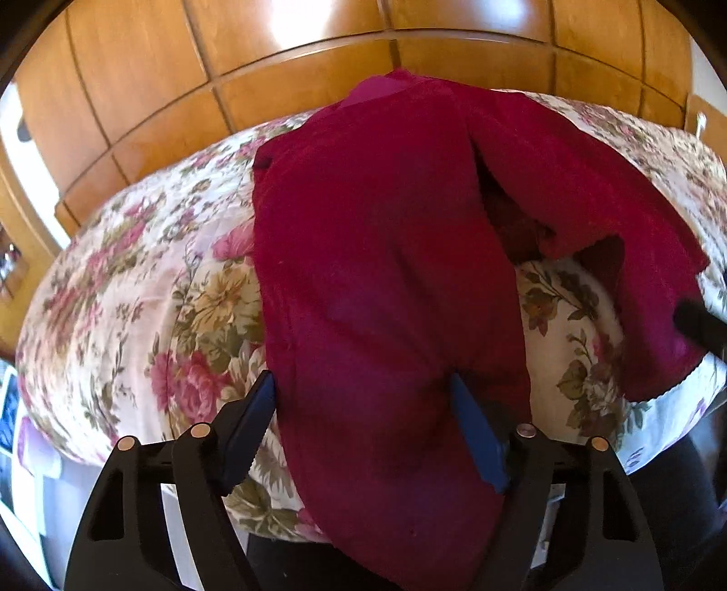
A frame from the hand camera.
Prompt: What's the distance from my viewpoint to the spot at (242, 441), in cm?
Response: Its depth is about 7.0 centimeters.

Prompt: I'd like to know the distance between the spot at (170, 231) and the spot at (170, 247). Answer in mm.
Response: It comes to 39 millimeters.

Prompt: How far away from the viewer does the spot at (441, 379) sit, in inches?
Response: Maybe 4.1 inches.

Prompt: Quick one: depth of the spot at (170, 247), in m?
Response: It's roughly 0.210 meters from the lens.

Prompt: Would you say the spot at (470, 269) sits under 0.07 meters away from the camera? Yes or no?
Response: no

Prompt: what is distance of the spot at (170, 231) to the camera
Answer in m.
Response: It's 0.233 meters away.

